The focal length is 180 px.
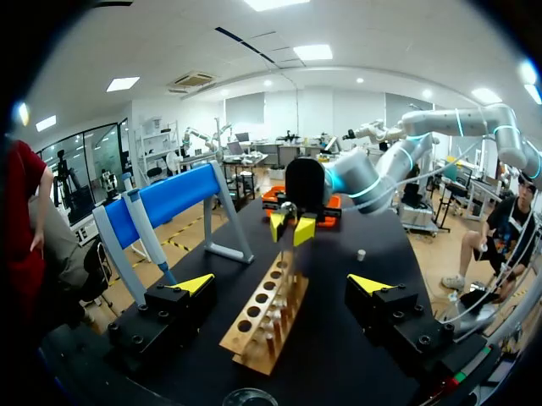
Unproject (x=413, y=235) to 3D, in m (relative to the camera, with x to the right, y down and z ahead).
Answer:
(1.659, 0.295, 1.774)

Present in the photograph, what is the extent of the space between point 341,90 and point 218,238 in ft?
17.331

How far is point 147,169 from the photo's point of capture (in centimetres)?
343.7

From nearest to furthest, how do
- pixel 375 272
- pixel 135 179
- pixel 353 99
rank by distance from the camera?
pixel 375 272, pixel 135 179, pixel 353 99

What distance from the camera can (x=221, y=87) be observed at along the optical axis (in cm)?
374.6

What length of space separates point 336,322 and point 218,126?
3.279 meters

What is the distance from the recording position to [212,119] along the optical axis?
5.232 m

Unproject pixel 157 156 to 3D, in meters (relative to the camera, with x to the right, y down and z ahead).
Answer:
(-3.112, -1.394, 3.630)

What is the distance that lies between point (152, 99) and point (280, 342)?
5.304 meters

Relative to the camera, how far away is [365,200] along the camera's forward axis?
0.426m

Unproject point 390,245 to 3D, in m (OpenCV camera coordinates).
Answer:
(0.367, 0.113, 0.509)

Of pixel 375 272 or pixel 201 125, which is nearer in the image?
pixel 375 272

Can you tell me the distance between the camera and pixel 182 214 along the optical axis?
2.539 m

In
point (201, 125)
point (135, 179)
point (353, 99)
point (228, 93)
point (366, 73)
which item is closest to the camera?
point (366, 73)

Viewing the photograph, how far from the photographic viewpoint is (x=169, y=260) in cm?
154.4

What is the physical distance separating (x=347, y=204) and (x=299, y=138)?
4.189 m

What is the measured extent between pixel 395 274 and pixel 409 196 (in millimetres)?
2020

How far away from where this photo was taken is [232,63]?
2.496m

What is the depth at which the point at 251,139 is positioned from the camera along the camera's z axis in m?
5.593

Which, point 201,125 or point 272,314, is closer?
point 272,314

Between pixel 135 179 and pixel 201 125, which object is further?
pixel 201 125

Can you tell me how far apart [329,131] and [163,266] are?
5234mm

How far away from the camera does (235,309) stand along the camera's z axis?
336 millimetres
